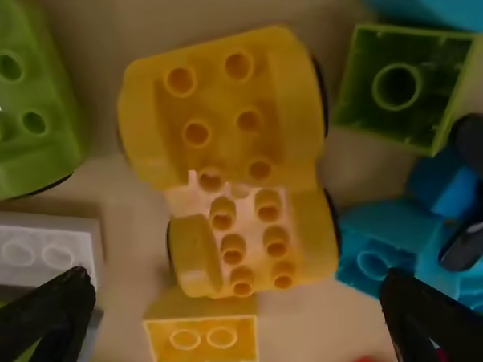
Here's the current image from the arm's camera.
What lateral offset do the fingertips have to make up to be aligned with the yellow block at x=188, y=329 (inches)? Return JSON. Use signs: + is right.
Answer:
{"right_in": -0.8}
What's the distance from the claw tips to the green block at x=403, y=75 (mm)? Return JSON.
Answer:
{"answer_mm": 82}
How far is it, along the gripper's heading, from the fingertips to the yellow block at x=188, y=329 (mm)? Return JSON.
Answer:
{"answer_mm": 22}
